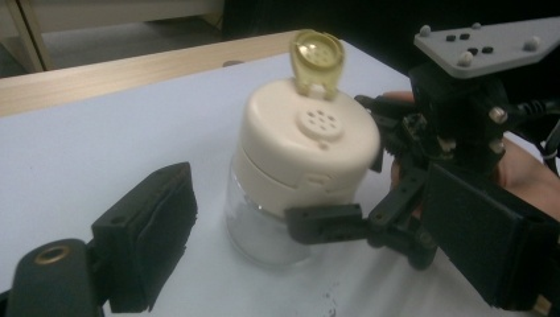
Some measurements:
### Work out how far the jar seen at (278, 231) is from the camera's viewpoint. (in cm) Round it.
17 centimetres

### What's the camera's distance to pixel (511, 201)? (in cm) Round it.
7 centimetres

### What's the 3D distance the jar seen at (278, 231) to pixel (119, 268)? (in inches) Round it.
5 inches

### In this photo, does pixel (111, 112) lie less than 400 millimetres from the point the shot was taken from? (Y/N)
Y

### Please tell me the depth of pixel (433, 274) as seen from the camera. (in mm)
235 millimetres

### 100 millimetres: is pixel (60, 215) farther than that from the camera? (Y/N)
Y

